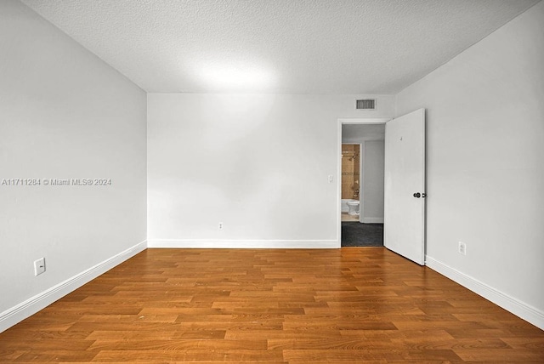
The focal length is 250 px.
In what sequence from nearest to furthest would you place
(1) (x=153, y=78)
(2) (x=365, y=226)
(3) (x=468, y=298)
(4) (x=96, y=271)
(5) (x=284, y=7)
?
(5) (x=284, y=7) → (3) (x=468, y=298) → (4) (x=96, y=271) → (1) (x=153, y=78) → (2) (x=365, y=226)

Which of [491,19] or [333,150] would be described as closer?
[491,19]

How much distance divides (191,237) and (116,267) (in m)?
1.15

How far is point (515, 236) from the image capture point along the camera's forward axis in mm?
2141

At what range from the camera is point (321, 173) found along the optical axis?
4.11m

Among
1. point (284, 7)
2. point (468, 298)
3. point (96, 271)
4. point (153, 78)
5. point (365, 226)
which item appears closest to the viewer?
point (284, 7)

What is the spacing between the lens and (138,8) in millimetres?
2018

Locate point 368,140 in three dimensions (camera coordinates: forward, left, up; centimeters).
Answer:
(652, -254, 109)

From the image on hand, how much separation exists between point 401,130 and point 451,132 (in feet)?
2.78

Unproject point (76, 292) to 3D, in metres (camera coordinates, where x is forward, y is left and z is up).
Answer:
(2.48, 1.95, -1.11)

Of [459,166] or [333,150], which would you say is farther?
[333,150]

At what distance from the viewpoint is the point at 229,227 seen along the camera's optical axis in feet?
13.5

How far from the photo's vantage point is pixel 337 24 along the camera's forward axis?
2.20m

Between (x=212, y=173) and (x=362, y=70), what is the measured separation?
2.67m

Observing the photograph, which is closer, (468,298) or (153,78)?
(468,298)

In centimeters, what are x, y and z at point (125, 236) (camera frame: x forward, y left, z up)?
(347, 206, -76)

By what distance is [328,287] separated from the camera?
263cm

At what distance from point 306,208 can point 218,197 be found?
4.82ft

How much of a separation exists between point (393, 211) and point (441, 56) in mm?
2171

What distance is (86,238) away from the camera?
8.90ft

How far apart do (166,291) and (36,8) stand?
274 cm

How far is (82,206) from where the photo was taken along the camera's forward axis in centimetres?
266

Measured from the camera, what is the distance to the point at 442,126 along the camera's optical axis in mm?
3014
